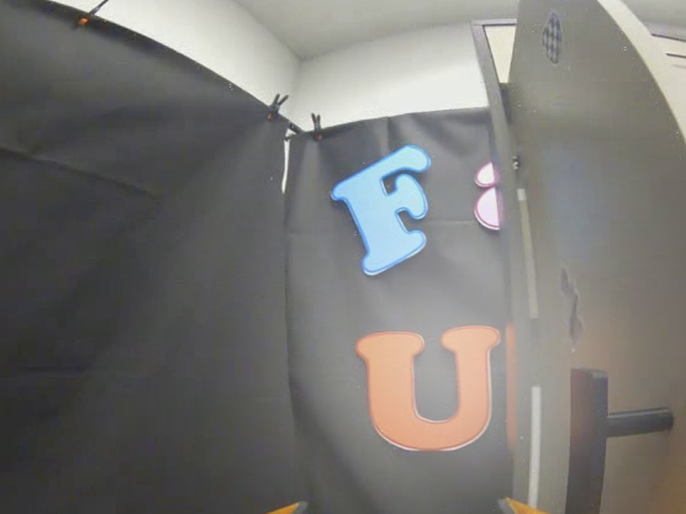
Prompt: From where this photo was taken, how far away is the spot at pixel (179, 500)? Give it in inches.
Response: about 21.3 in

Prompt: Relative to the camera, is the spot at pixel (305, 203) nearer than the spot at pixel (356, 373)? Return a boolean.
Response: false

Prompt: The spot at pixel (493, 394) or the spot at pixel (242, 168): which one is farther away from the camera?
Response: the spot at pixel (242, 168)

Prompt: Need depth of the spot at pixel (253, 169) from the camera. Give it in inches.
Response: about 36.7 in

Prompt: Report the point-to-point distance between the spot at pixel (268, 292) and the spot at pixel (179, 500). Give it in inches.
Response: about 21.3 in

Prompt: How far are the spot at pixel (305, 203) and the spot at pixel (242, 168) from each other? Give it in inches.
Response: about 8.5 in

